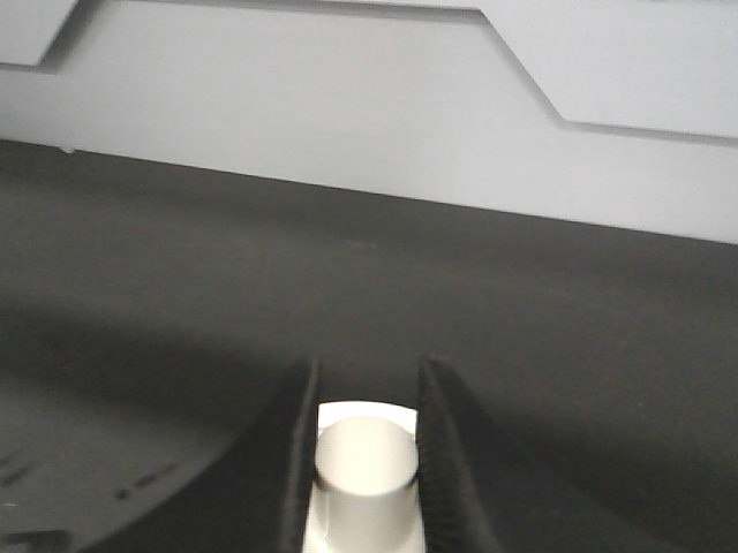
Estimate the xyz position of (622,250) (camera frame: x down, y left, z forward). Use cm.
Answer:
(-1.1, -28.3, 65.2)

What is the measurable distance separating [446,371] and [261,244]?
54.2cm

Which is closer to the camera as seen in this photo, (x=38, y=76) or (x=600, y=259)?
(x=600, y=259)

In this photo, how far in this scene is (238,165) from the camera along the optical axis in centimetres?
81.5

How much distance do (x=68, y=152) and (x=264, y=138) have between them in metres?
0.343

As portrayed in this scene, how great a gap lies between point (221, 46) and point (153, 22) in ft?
0.325

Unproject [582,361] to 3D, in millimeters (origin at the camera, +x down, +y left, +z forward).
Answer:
(83, -171, 468)

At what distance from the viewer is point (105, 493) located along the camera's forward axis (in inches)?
13.20

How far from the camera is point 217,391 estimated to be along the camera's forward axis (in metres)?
0.418

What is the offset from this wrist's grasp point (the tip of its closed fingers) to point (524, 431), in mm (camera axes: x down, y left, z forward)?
(89, -103, 274)

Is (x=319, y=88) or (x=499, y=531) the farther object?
(x=319, y=88)

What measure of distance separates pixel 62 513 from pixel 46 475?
1.34 inches

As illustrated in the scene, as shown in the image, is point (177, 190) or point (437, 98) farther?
point (177, 190)

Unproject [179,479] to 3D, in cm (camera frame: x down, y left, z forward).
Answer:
(13.4, 11.9, 34.7)

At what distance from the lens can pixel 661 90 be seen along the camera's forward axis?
2.003ft

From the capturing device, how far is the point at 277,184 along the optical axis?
79.7cm

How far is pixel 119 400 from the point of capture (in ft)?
1.330

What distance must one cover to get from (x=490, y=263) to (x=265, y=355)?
0.897 feet

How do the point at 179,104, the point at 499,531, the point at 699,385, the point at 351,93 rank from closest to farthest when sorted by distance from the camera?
the point at 499,531 → the point at 699,385 → the point at 351,93 → the point at 179,104

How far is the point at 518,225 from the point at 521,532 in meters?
0.669

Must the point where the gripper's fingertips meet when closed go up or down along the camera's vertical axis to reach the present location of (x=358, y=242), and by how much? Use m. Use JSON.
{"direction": "up", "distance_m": 0.050}

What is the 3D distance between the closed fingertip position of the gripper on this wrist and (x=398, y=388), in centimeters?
31.4

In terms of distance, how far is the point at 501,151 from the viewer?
0.699m

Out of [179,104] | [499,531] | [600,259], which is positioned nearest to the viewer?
[499,531]

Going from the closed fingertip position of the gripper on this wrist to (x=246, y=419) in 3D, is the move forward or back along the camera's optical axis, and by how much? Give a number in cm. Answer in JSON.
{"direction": "forward", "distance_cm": 27.3}

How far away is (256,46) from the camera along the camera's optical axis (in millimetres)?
723

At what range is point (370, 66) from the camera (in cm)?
69.4
